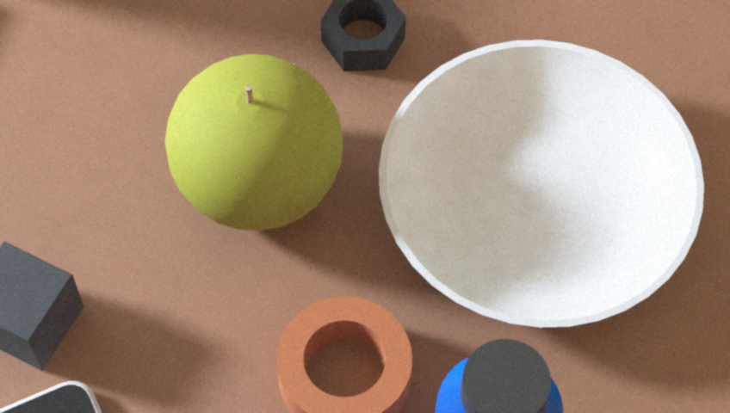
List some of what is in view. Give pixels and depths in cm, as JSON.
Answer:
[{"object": "bowl", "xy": [541, 183], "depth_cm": 70.0}, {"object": "cube", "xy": [34, 305], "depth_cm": 64.4}]

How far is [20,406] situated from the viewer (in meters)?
0.65

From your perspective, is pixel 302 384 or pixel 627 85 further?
pixel 627 85

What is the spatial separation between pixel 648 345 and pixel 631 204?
0.201ft

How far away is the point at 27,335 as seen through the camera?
63.8cm

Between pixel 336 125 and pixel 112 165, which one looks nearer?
pixel 336 125

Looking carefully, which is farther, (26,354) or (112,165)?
(112,165)

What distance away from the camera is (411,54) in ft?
2.41

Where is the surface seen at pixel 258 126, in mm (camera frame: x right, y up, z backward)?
(-41, 31, -642)

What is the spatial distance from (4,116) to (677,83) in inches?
11.49

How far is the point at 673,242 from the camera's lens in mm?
669

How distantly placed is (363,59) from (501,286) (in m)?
0.12

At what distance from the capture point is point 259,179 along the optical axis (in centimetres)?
64.4

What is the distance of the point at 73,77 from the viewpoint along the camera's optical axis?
0.73 m

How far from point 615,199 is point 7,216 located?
25.4 cm

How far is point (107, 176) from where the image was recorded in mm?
705

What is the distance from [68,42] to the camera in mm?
735

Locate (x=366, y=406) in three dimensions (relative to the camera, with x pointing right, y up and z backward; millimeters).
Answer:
(0, -77, -639)
